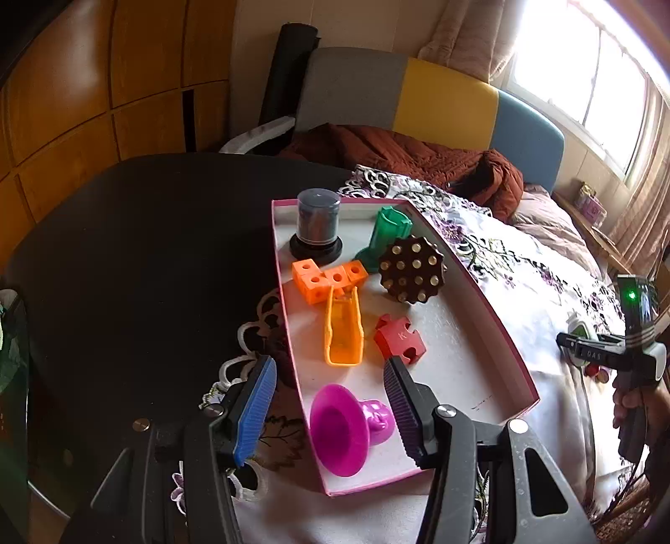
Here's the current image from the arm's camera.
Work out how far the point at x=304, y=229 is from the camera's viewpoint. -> 24.5 cm
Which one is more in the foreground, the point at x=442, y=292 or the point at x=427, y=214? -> The point at x=442, y=292
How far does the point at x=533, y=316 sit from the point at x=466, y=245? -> 14.4 cm
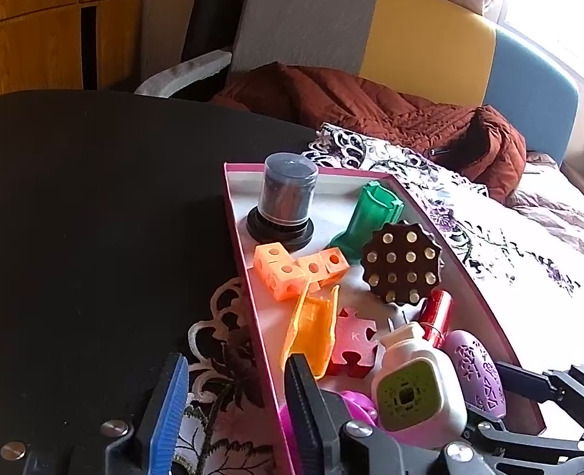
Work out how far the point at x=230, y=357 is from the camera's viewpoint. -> 19.9 cm
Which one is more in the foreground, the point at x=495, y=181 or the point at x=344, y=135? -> The point at x=344, y=135
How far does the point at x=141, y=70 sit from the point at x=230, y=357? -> 143.8 cm
